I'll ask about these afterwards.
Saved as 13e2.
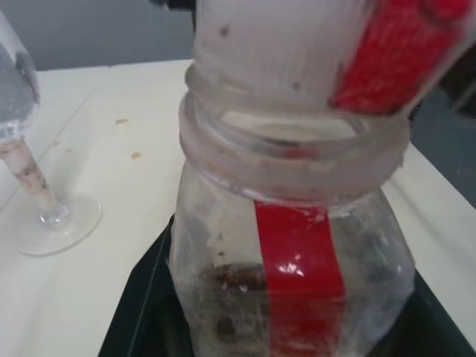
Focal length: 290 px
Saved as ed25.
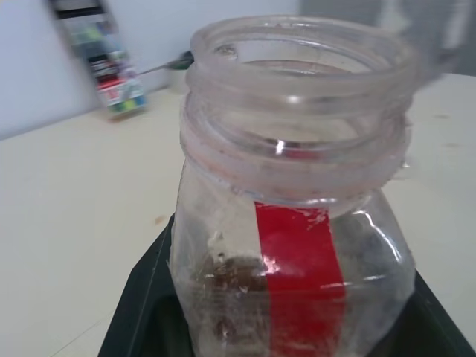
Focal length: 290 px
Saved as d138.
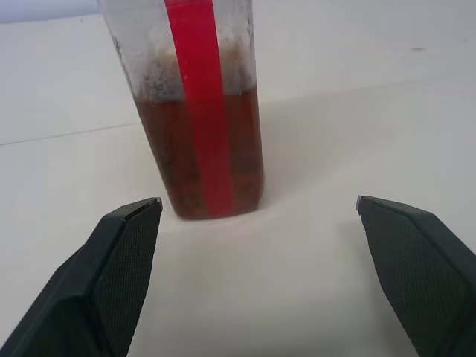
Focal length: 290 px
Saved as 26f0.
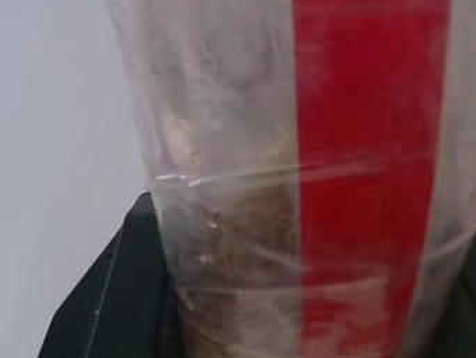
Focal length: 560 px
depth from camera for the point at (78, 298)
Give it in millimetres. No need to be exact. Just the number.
65

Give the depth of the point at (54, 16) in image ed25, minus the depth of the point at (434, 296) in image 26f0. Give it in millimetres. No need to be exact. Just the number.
365

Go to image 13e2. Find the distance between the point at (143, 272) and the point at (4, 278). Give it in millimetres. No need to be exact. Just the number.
214

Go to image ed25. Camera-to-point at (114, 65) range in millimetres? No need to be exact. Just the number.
473

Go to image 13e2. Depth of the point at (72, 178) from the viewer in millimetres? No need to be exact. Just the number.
297

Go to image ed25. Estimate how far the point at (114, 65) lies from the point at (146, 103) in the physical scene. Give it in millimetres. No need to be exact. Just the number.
94

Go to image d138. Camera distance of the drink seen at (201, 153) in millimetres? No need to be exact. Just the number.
112

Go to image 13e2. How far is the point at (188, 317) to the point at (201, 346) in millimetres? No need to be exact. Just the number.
7

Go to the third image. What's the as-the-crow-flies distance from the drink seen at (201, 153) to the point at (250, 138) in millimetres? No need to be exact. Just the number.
19

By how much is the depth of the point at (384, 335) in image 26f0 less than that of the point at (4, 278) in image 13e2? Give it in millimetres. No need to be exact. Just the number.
146

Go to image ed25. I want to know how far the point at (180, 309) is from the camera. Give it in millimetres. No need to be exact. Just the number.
63

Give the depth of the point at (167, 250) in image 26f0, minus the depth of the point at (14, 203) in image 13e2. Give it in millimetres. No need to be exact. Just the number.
-203

